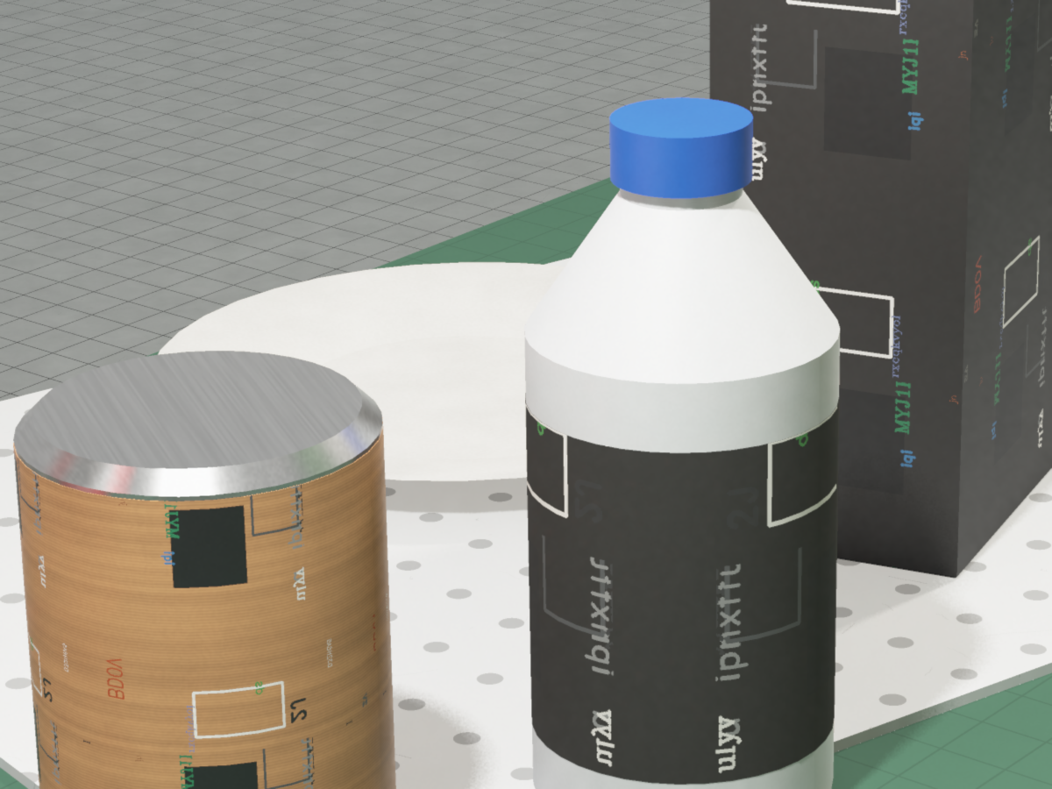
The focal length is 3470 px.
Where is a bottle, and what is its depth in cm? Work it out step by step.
Pixel: (682, 481)
Edges: (526, 443), (838, 443)
Size in the image = 838 - 526 = 312 px
True size ≈ 6.7 cm
Distance = focal length × true size / size in the image = 3470 × 6.7 / 312 = 74.5 cm
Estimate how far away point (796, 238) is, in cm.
86.7
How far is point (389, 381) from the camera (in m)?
1.009
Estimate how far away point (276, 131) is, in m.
4.594
